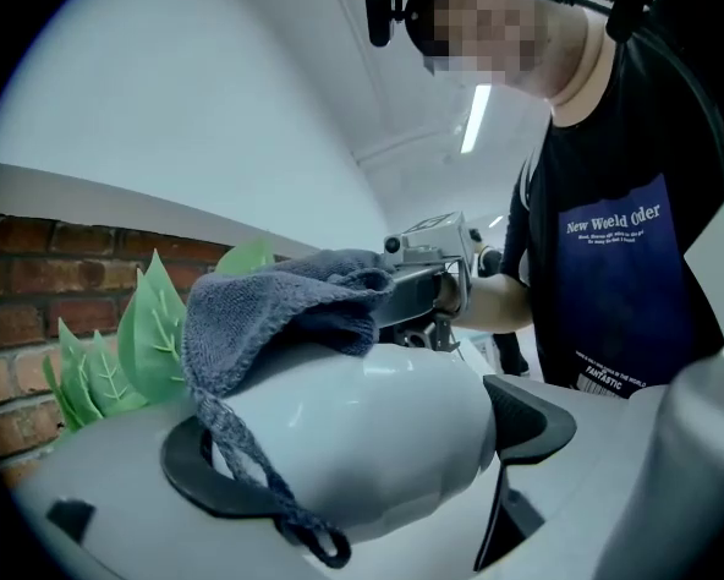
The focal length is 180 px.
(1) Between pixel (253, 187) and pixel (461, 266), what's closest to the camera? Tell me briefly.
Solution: Of pixel (461, 266) and pixel (253, 187), the one nearer the lens is pixel (461, 266).
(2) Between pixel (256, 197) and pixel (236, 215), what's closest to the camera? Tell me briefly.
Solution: Of pixel (236, 215) and pixel (256, 197), the one nearer the lens is pixel (236, 215).
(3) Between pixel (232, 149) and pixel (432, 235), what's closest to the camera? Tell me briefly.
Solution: Of pixel (432, 235) and pixel (232, 149), the one nearer the lens is pixel (432, 235).
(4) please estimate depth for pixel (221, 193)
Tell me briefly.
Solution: Pixel (221, 193) has a depth from the camera of 27.3cm.
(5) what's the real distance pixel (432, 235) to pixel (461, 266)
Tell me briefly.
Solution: Measured point to point, pixel (432, 235) and pixel (461, 266) are 4.2cm apart.
